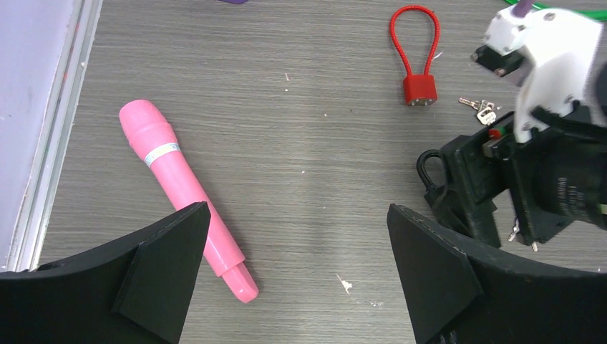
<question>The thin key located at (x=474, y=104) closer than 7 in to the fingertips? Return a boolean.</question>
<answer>False</answer>
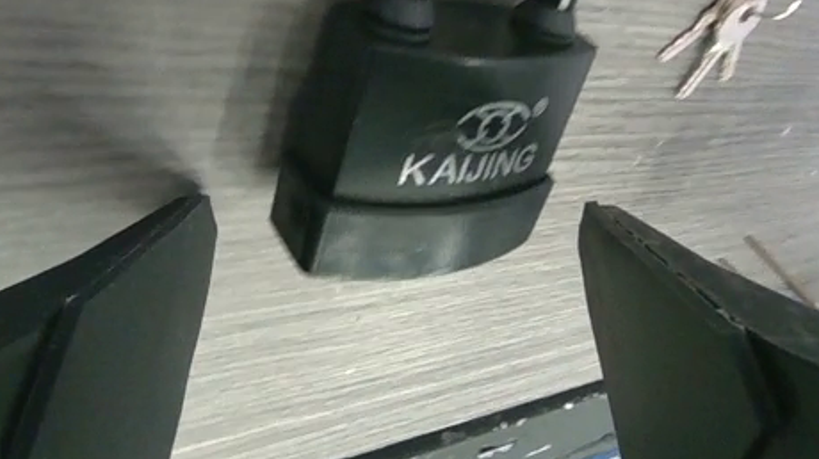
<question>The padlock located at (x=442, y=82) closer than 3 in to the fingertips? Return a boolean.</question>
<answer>True</answer>
